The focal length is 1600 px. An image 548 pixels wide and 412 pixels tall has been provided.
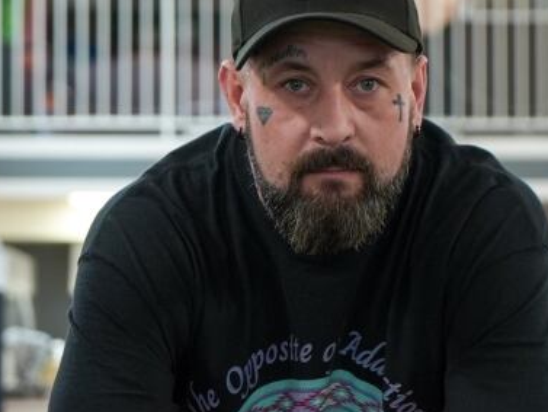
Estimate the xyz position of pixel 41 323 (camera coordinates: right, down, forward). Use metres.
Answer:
(-2.14, 1.08, 14.75)

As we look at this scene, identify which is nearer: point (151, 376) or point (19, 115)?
point (151, 376)

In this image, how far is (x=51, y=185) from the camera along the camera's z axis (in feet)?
34.4

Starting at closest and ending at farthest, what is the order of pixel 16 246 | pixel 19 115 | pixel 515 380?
pixel 515 380 < pixel 19 115 < pixel 16 246

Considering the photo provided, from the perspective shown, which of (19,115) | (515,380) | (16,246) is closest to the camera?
(515,380)

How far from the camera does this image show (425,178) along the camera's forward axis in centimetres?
223

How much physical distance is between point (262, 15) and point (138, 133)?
30.3ft

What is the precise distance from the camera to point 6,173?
414 inches

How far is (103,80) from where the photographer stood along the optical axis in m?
11.0

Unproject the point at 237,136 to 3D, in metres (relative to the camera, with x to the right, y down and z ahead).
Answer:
(-0.05, -0.10, 2.31)

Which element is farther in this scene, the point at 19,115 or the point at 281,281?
the point at 19,115

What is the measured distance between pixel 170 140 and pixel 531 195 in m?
8.43

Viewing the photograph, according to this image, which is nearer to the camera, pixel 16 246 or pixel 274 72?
pixel 274 72

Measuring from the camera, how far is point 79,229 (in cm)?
1157

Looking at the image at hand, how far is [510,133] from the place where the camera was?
11.1m

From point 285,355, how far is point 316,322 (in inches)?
2.6

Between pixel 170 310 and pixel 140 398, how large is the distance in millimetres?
127

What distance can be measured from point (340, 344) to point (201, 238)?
0.79 feet

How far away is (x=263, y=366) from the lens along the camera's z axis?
2.17 m

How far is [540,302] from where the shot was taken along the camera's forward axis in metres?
2.13

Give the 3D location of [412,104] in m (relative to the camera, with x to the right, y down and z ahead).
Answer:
(0.19, -0.14, 2.20)

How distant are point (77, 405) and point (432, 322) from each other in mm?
485

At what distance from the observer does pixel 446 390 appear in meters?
2.13
